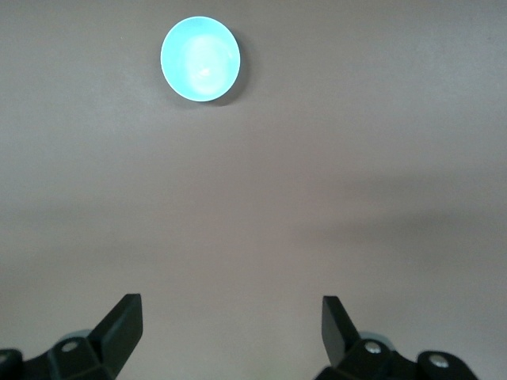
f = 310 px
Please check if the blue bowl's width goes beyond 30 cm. nope
